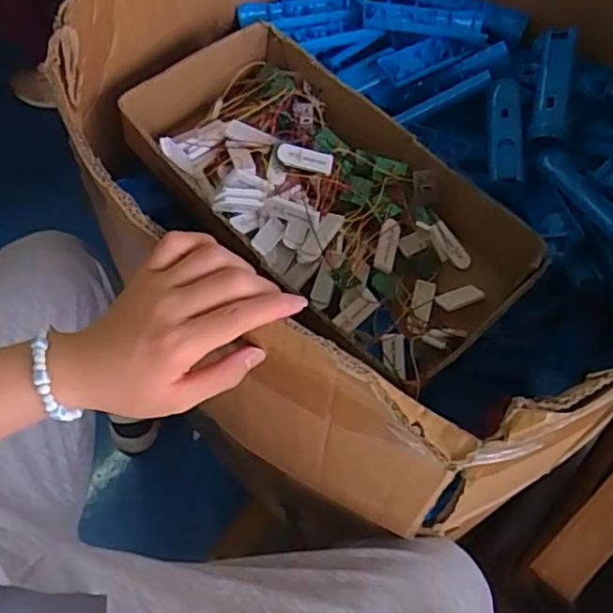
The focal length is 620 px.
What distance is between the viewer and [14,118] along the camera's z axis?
1.62 meters

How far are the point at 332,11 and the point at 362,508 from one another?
2.018ft

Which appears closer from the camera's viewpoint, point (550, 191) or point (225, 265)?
point (225, 265)

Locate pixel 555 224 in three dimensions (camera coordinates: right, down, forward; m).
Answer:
(0.287, -0.094, 0.710)

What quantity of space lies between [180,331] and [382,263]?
1.039 feet

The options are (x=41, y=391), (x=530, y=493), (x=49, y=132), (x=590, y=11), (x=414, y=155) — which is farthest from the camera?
(x=49, y=132)

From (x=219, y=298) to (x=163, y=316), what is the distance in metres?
0.03

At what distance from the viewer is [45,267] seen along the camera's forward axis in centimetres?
65.2

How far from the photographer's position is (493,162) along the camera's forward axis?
2.450ft

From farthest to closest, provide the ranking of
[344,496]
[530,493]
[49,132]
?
1. [49,132]
2. [530,493]
3. [344,496]

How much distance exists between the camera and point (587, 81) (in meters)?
0.76

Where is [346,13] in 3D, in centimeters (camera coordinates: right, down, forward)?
(5.2, -37.6, 80.1)

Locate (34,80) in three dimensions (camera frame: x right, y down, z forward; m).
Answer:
(-0.675, -0.561, 1.550)

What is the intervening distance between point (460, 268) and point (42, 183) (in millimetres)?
1361

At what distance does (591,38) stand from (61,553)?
0.83 m

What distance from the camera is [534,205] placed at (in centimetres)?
72.5

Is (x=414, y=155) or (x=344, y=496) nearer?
(x=344, y=496)

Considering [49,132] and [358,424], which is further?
[49,132]

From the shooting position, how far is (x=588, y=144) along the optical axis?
0.77 m

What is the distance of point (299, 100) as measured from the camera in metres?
0.70

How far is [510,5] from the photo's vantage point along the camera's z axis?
0.83 meters

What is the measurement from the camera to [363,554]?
54.4cm

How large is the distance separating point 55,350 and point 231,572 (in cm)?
26.0
